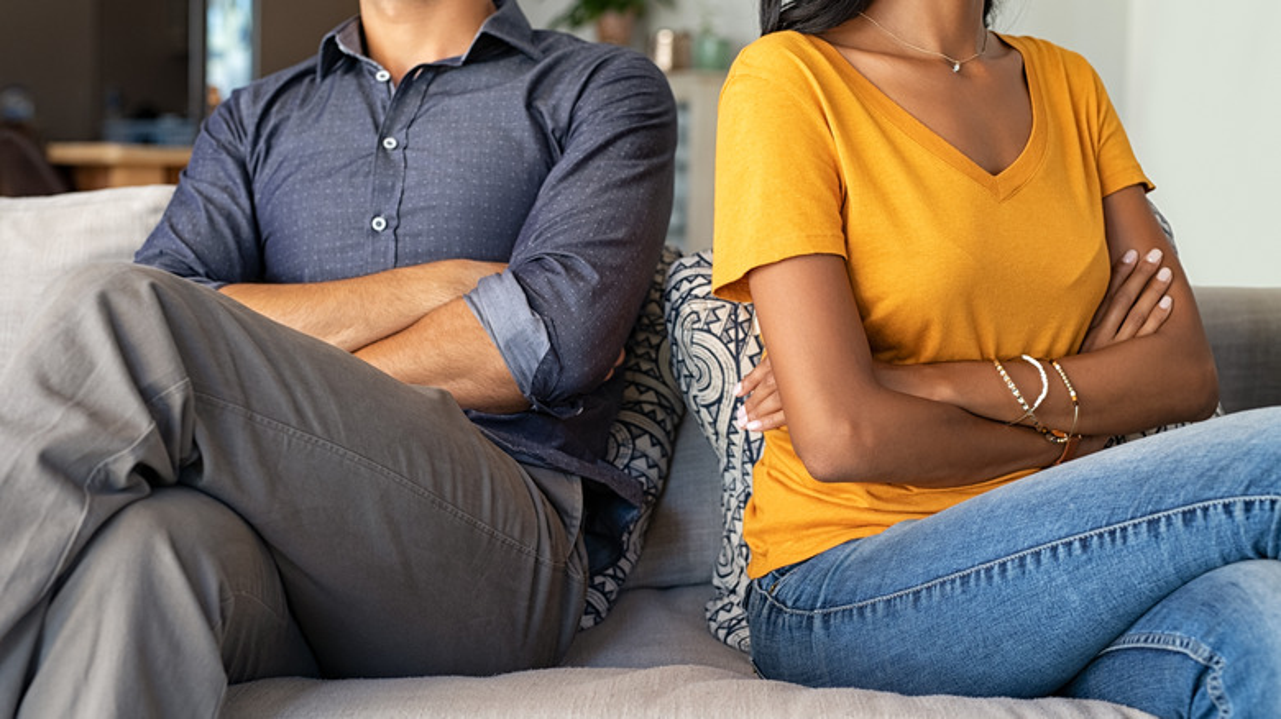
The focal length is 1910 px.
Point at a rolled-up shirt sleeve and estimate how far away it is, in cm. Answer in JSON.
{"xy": [588, 240], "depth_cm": 187.9}
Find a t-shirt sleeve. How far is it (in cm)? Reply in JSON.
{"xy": [774, 171], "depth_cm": 163.4}
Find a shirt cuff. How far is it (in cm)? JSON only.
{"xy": [511, 329], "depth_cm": 183.3}
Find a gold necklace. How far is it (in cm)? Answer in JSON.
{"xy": [930, 51], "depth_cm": 177.8}
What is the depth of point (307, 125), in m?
2.07
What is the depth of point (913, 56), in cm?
176.7
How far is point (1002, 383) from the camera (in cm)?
164.2
